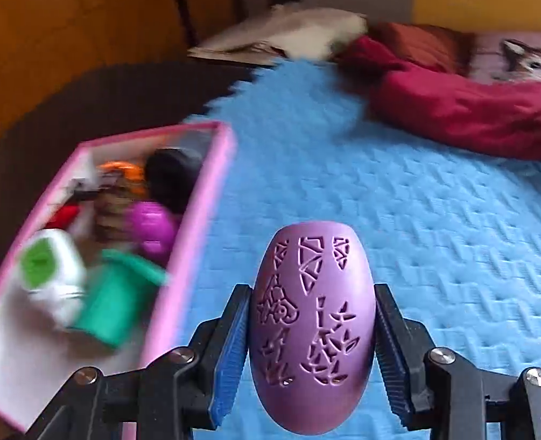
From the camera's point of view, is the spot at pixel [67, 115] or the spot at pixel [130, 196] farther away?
spot at pixel [67, 115]
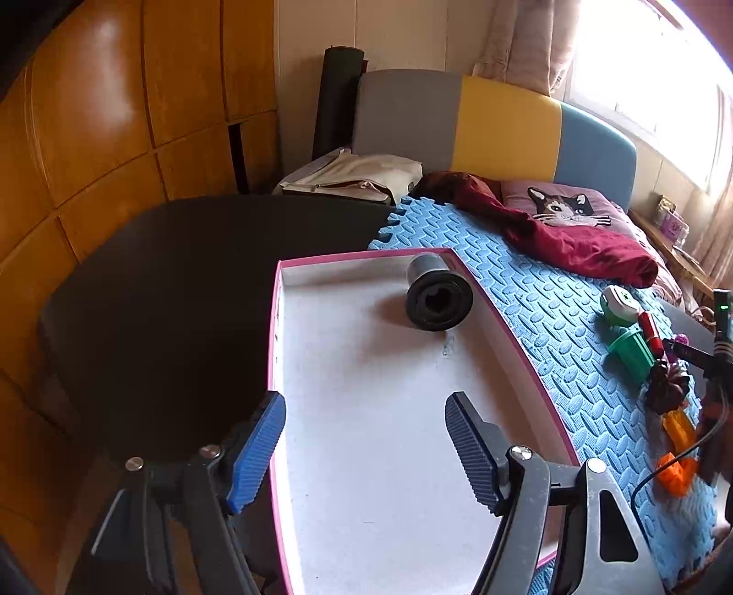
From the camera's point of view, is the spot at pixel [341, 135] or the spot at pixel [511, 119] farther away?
spot at pixel [341, 135]
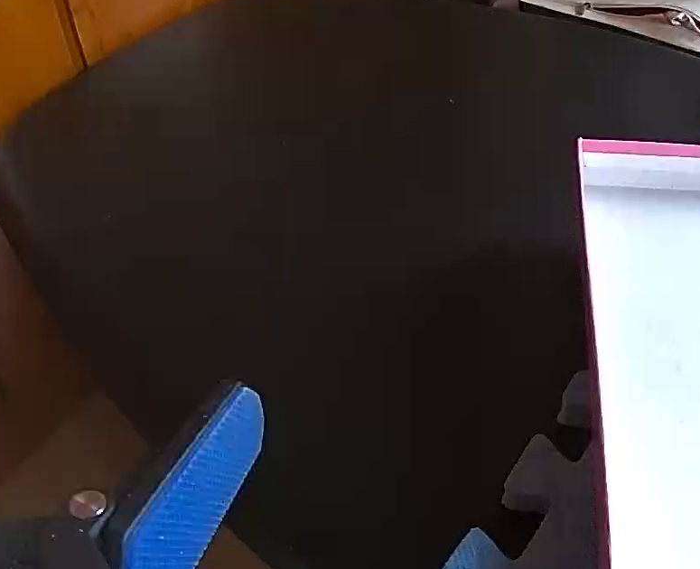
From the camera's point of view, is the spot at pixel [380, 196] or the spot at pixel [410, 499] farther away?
spot at pixel [380, 196]
